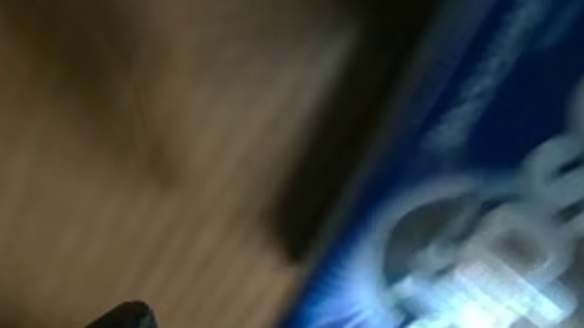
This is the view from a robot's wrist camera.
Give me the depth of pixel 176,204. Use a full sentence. Pixel 176,204 appears at a camera distance of 4.6 inches.
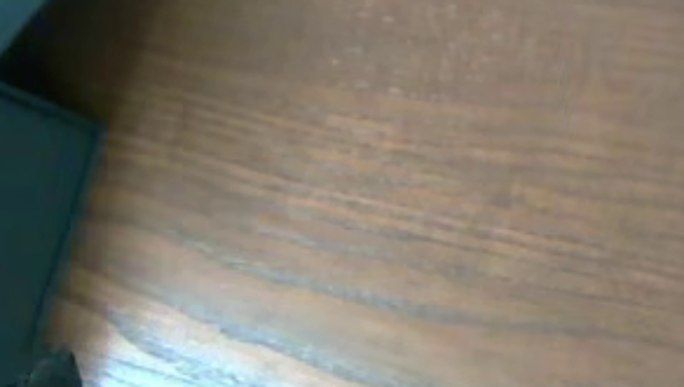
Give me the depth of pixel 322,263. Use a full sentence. Pixel 322,263 appears at a camera distance of 12.4 inches.
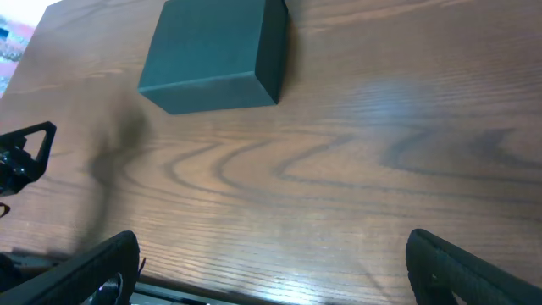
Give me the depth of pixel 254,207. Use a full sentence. Pixel 254,207 appears at a camera distance of 14.4 inches.
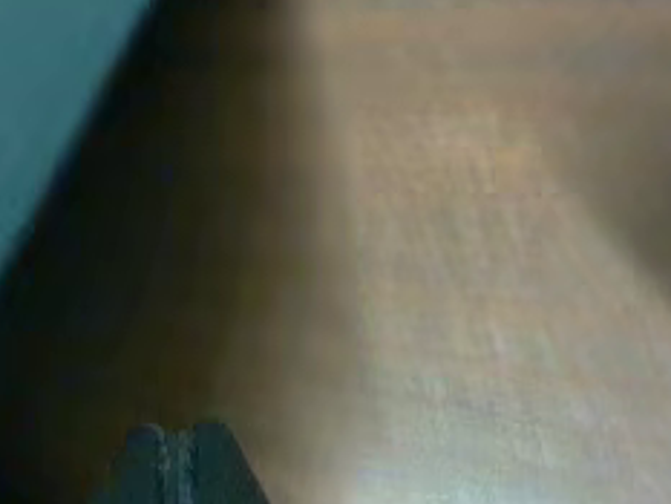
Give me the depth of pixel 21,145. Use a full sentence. Pixel 21,145 appears at a camera distance of 5.5 inches.
